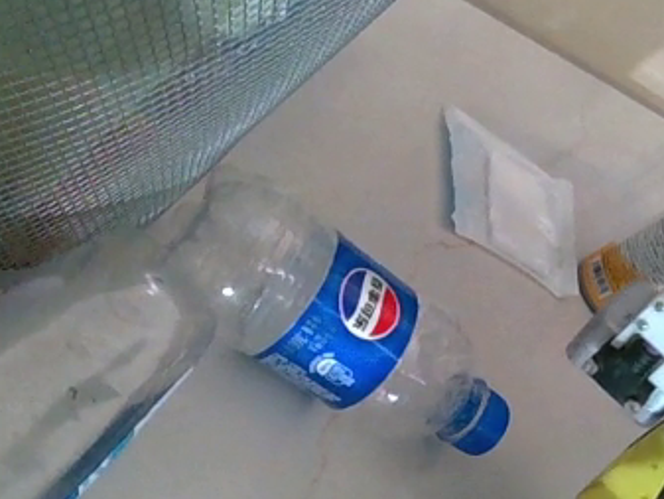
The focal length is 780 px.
Let me know the depth of point (48, 58). (in meters) Leave out the unit. 0.173
What's the 3D distance point (48, 58) to point (278, 348)? (in meters) Leave out the unit. 0.133
From where the camera is, is point (127, 73) the more distant one compared to point (261, 113)? True or false? False
What's the depth of point (515, 348) in this frame? (in meters) Leave out the unit. 0.416
In this picture, how far from the camera is point (36, 212)? (in meters) Leave out the unit. 0.229
